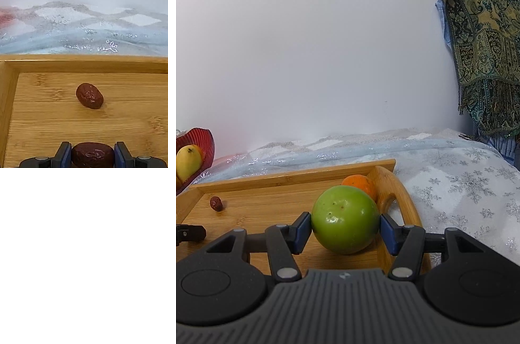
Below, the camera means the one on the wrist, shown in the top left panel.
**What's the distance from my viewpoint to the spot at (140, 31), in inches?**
Roughly 14.2 inches.

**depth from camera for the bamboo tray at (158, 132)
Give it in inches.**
Roughly 7.8 inches.

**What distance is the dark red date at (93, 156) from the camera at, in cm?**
Roughly 14.7 centimeters.

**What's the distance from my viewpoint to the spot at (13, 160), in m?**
Roughly 0.168 meters.

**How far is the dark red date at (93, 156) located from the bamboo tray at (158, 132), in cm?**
Roughly 7.9 centimeters.

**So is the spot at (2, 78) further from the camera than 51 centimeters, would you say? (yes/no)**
No.

